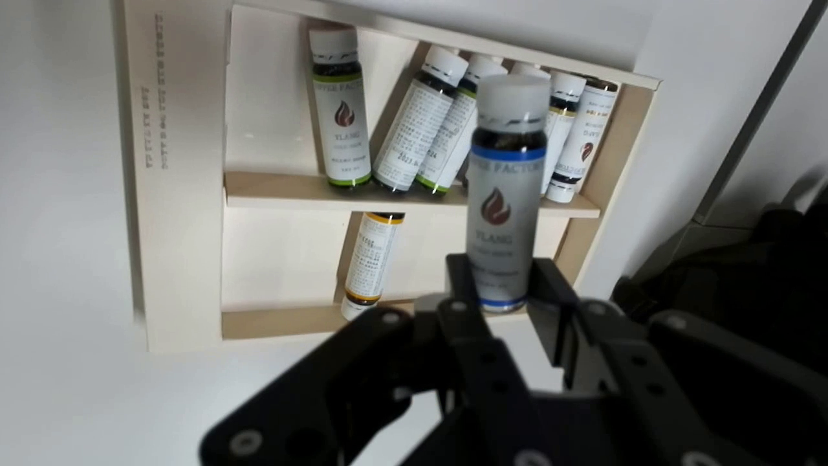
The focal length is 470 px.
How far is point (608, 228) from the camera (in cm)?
38.3
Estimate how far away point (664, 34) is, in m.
0.31
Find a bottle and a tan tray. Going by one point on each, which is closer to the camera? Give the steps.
Bottle: pixel (503, 188), depth ≈ 14.5 cm
Tan tray: pixel (182, 194), depth ≈ 21.7 cm
Depths: 14.5 < 21.7
Closer: bottle
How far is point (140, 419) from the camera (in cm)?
30.1
